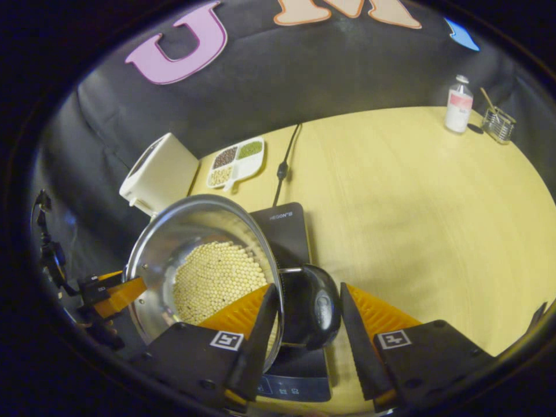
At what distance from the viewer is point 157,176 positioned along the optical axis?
0.36 metres

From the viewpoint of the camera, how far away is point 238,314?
3.99 inches

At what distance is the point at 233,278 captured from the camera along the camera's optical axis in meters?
0.22

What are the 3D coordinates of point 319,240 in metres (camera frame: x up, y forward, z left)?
(-0.055, 0.277, -0.064)

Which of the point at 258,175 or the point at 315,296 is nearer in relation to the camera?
the point at 315,296

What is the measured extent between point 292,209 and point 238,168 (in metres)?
0.23

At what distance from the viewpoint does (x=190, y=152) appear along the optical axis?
0.50 metres

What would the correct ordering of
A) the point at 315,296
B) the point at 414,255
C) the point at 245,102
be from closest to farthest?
the point at 315,296 < the point at 414,255 < the point at 245,102

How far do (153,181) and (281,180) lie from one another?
0.29m

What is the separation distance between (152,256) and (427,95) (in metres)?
0.78

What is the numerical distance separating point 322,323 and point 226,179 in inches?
14.81

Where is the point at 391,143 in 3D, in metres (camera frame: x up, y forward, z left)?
(0.165, 0.325, -0.239)

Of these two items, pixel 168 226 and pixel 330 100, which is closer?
pixel 168 226

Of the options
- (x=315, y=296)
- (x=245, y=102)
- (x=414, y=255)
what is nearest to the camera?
(x=315, y=296)

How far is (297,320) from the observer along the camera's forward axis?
16.4 centimetres

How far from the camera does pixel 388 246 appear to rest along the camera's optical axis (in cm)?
22.7

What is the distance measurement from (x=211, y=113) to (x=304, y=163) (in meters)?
0.31

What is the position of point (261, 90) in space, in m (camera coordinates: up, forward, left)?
(0.324, 0.366, 0.055)

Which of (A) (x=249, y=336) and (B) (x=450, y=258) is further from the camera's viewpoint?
(B) (x=450, y=258)

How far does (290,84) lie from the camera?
353 millimetres

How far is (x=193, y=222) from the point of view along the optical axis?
0.25 m

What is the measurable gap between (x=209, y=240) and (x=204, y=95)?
41.0cm

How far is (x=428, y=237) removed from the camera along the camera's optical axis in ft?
0.67
